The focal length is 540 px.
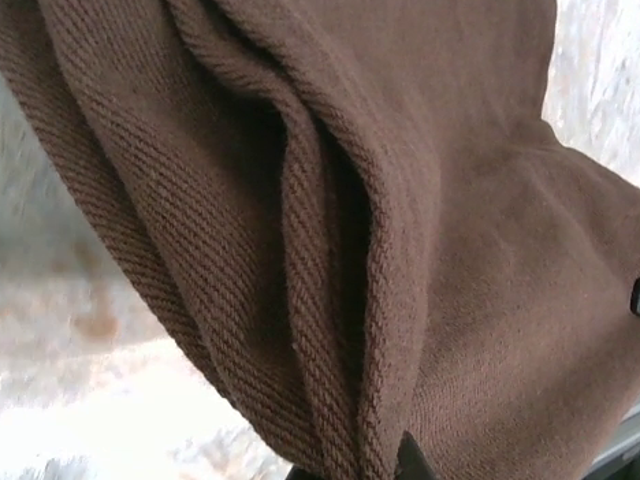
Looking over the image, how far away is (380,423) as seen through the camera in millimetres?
74

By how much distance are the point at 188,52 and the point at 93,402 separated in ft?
0.359

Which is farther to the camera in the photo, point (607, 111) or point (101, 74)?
point (607, 111)

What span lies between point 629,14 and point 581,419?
31.0cm

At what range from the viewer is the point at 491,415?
14.3 cm

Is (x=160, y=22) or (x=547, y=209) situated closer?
(x=160, y=22)

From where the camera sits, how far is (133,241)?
8.8 centimetres

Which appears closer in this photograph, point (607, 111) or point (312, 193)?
point (312, 193)

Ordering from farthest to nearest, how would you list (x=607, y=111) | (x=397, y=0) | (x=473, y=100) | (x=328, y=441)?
(x=607, y=111) > (x=473, y=100) > (x=397, y=0) > (x=328, y=441)

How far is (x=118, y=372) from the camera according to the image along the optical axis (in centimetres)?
16.2

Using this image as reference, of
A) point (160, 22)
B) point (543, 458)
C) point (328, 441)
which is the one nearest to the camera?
point (328, 441)

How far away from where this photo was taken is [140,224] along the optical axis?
89 mm

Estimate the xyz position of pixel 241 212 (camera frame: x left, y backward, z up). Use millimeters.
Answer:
(13, -88, 4)

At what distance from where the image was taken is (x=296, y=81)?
0.094m

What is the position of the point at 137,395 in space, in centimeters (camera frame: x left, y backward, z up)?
(5.7, -16.6, -4.9)

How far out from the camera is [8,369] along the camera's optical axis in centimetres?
14.4

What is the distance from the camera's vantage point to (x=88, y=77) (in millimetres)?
88

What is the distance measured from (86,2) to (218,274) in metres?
0.048

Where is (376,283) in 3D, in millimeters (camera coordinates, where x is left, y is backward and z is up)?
(-9, -82, -7)

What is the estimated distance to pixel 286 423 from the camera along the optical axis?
0.243ft

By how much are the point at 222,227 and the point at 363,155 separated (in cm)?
2.5

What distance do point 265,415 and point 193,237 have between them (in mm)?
29

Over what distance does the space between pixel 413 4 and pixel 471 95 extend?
0.049m
